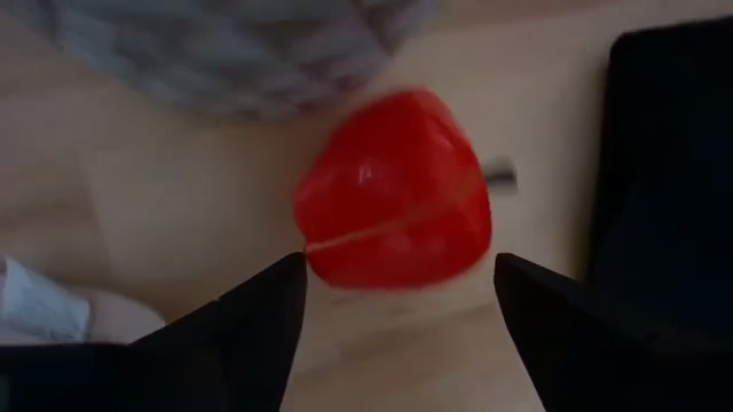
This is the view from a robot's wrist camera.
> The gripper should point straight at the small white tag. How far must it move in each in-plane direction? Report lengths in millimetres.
left by 103 millimeters; down by 8 millimeters
